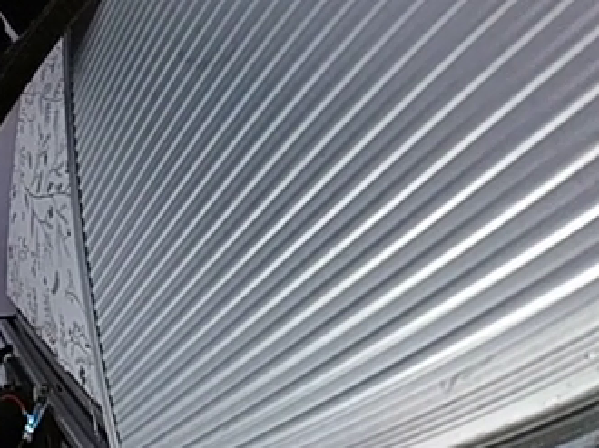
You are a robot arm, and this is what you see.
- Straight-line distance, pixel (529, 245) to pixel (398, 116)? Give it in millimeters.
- 25 mm
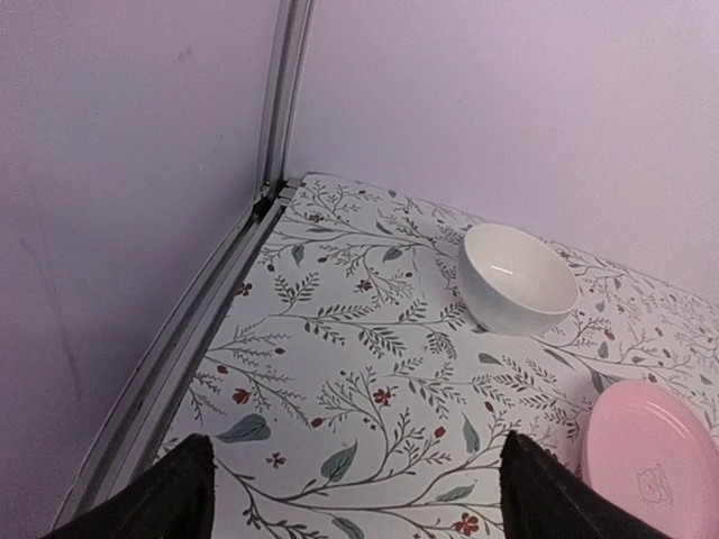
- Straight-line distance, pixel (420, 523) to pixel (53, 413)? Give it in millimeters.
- 230 mm
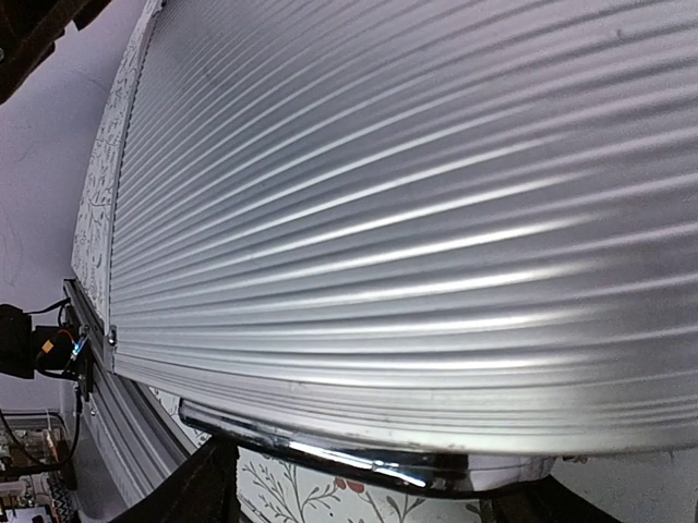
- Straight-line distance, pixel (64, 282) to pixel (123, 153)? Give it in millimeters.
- 603 mm
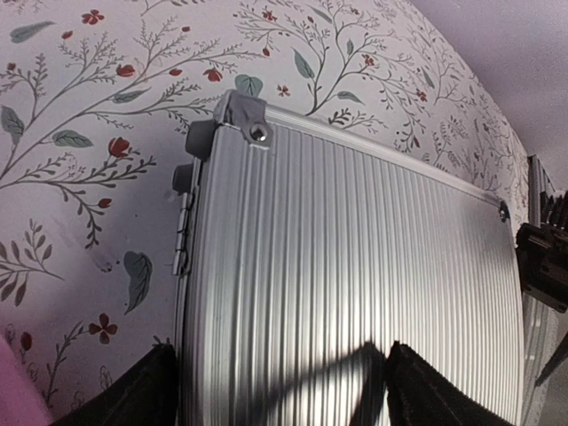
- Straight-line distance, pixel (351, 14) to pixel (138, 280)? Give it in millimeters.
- 331 mm
